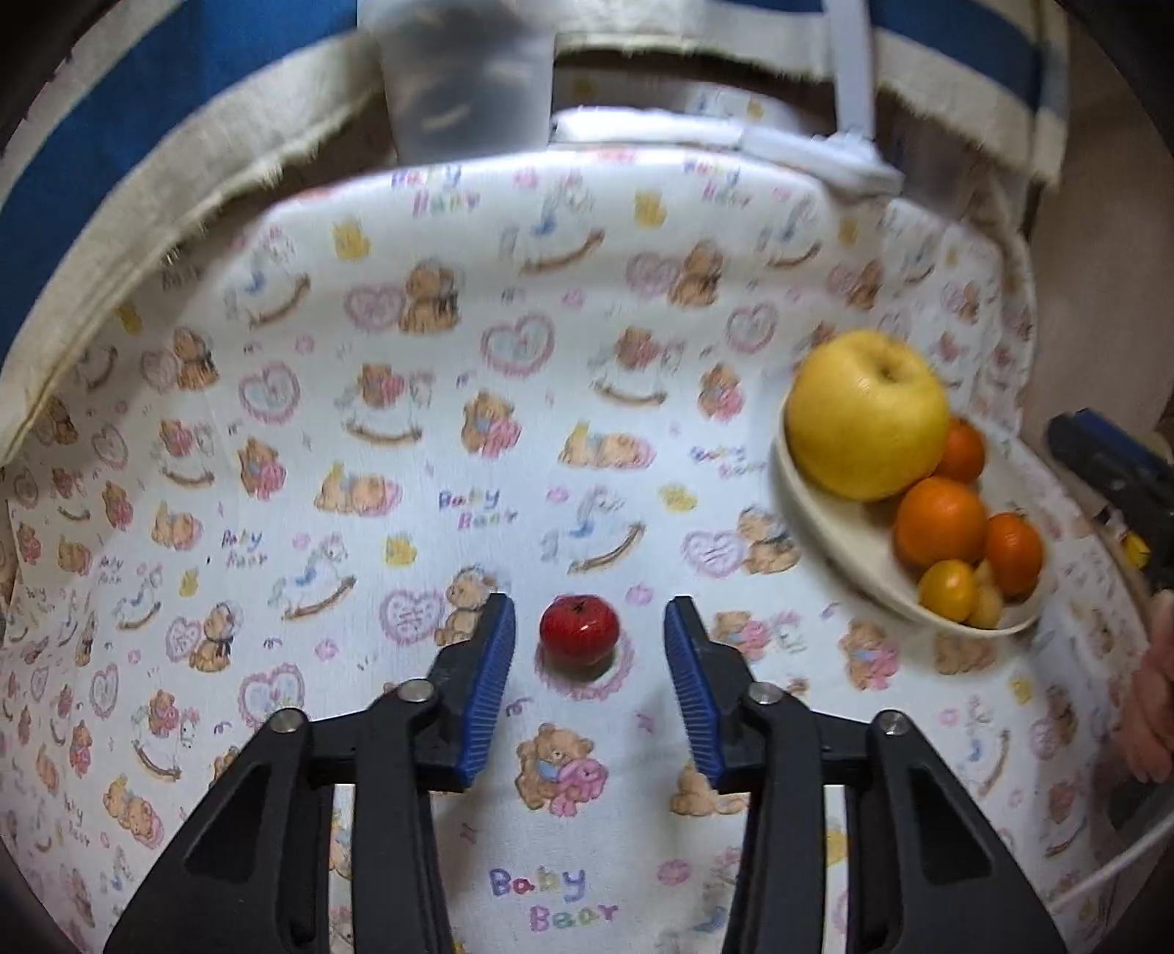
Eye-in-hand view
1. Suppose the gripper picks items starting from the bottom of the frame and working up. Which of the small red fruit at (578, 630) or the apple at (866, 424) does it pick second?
the apple
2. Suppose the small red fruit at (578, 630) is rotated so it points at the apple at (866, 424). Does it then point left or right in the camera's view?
right
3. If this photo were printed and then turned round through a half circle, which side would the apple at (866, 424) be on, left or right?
left
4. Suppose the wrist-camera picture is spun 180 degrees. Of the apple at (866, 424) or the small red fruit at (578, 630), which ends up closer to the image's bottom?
the apple
